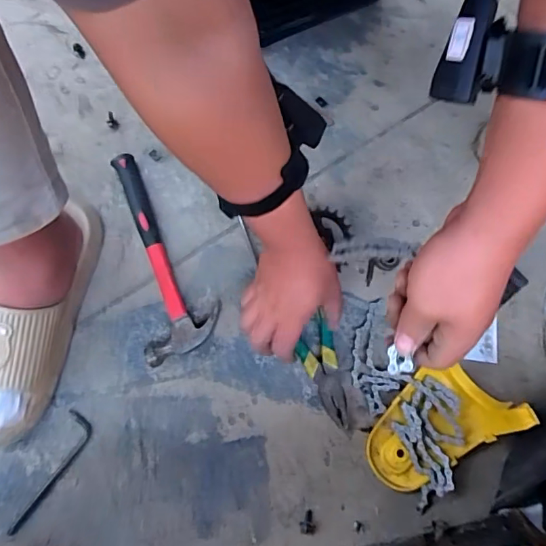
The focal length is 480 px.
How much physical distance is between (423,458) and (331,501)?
0.361 ft

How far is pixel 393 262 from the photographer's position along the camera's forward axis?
1.982ft

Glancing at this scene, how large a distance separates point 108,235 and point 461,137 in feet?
1.668

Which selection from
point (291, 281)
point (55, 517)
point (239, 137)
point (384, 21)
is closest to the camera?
point (239, 137)

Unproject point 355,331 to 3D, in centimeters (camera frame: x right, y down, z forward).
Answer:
(10.2, 7.0, 58.5)

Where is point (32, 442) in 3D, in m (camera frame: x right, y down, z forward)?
(-0.262, 0.184, 0.570)

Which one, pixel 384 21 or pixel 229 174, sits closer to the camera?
pixel 229 174

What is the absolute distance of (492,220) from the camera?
28.0 centimetres

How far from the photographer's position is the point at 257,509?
21.37 inches

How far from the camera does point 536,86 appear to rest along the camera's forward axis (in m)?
0.247

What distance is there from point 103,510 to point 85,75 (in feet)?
1.895

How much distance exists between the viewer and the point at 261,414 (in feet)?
1.873

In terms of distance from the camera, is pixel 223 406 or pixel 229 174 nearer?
pixel 229 174

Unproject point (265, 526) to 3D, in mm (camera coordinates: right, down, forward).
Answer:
(-5, 266, 537)

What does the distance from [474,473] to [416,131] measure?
1.475 feet

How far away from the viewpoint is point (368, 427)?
55.6 cm

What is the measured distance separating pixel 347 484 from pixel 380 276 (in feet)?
0.787

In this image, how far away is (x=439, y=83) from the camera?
30.4 centimetres

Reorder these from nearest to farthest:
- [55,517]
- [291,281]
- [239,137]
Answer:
1. [239,137]
2. [291,281]
3. [55,517]

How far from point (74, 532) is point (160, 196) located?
1.286ft

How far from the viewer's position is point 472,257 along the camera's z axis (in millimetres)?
290

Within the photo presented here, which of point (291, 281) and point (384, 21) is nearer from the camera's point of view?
point (291, 281)

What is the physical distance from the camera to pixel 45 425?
1.887 feet
